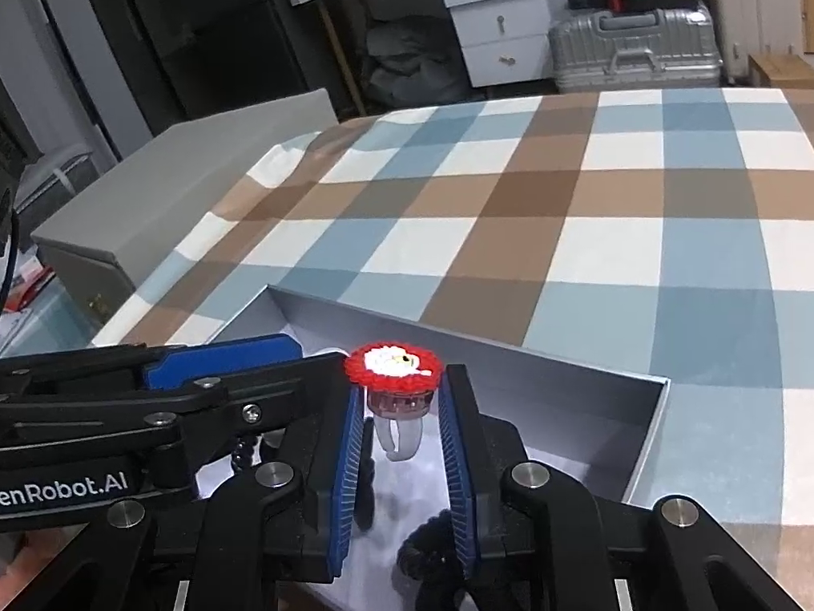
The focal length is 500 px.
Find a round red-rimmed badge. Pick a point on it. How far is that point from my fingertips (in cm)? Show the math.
Where the fingertips would meet: at (405, 387), depth ≈ 12.9 cm
Round red-rimmed badge: at (392, 367), depth ≈ 11.2 cm
Ahead = object depth − fingertip depth = 11.2 − 12.9 = -1.7 cm
Right of the fingertips ≈ -0.3 cm
Down from the fingertips ≈ -1.0 cm
Total distance = √(ahead² + right² + down²) = √((-1.7)² + (-0.3)² + (-1.0)²) = 2.0 cm
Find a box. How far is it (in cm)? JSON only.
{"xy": [588, 422], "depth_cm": 15.1}
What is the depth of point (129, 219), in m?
0.466
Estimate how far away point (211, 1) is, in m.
1.815
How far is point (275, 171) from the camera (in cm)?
53.3
